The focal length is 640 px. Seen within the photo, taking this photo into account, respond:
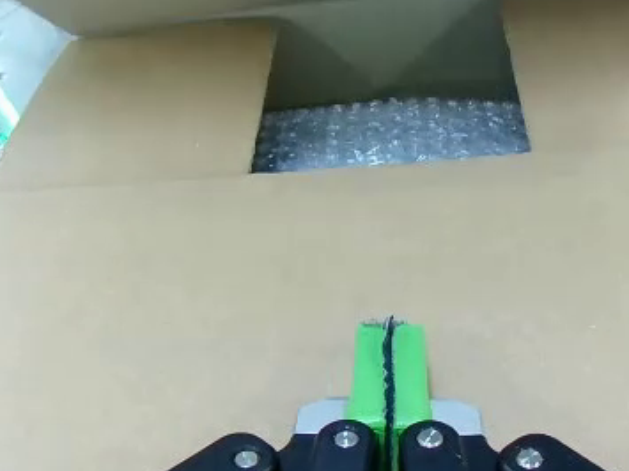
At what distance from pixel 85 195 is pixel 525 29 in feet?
0.63

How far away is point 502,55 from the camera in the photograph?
1.031 ft

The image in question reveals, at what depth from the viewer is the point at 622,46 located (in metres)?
0.24

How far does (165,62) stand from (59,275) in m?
0.12

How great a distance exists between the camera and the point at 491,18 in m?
0.29

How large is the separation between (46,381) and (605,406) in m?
0.16

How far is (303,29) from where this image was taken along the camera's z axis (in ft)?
1.01

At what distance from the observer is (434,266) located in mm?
186

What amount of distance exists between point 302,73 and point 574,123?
0.16m

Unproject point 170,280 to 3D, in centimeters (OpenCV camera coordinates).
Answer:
(-4.5, 1.5, 20.0)

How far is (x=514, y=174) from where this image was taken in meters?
0.20

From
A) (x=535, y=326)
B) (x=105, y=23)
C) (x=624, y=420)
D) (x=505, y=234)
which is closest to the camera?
(x=624, y=420)

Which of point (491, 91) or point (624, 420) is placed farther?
point (491, 91)

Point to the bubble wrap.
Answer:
[392,128]

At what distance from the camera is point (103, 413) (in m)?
0.17

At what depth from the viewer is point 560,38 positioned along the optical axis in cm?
24.8

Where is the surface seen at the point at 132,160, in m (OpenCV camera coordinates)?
(-0.072, -0.029, 0.245)

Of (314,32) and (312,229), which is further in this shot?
(314,32)
